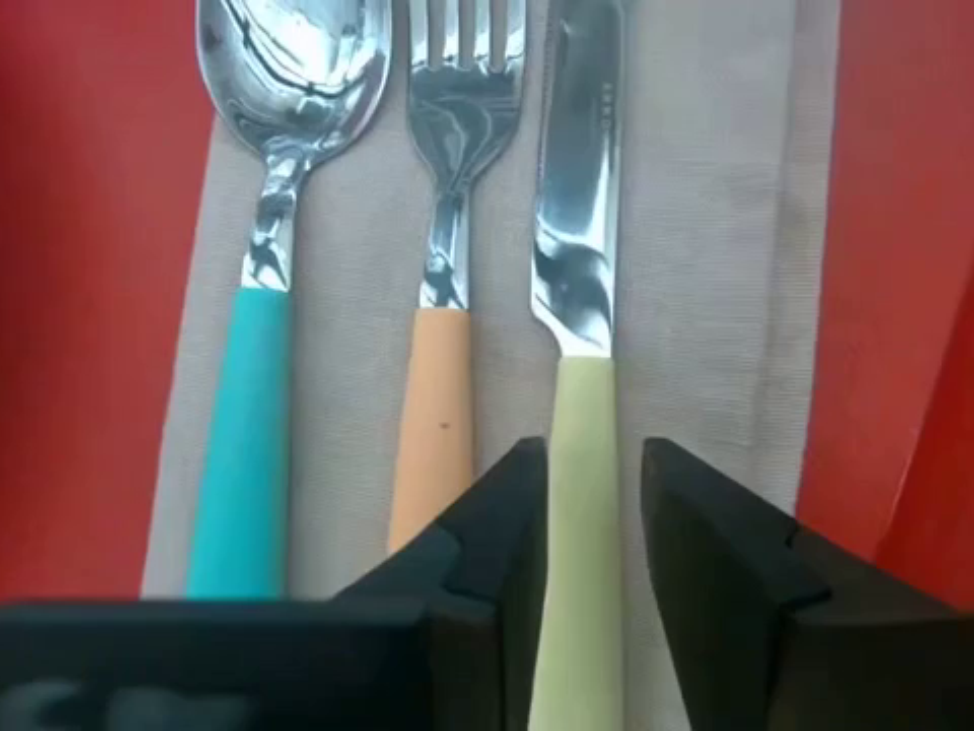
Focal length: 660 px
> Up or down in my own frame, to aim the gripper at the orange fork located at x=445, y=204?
up
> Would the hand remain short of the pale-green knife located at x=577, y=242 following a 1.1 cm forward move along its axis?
yes
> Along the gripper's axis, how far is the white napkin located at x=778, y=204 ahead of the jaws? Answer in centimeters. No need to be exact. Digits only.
3
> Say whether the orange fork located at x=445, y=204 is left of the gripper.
yes
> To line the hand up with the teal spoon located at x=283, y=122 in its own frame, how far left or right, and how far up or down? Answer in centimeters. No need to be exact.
left 6 and up 5
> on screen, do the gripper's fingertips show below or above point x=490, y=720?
above
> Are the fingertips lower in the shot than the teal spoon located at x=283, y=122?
yes
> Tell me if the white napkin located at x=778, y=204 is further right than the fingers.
yes
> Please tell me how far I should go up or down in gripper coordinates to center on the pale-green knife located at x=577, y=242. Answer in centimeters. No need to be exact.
up 3
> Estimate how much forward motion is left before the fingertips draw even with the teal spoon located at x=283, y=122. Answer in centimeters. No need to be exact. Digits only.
5
